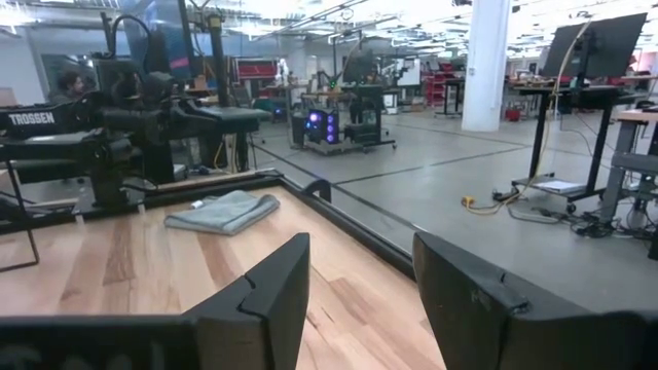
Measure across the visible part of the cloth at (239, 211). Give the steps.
Real span ≈ 20.1 cm
Edge pixels: (172, 228), (278, 202)
Span in pixels = √((278 - 172)² + (228 - 202)²) = 109 px
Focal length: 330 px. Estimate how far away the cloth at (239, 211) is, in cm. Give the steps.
Depth = focal length · real span / span in pixels = 330 · 20.1 / 109 = 60.9 cm
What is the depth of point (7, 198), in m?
0.618
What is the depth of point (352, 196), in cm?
316.5
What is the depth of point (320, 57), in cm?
548.2
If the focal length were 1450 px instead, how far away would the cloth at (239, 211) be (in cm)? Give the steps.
Depth = focal length · real span / span in pixels = 1450 · 20.1 / 109 = 267.4 cm
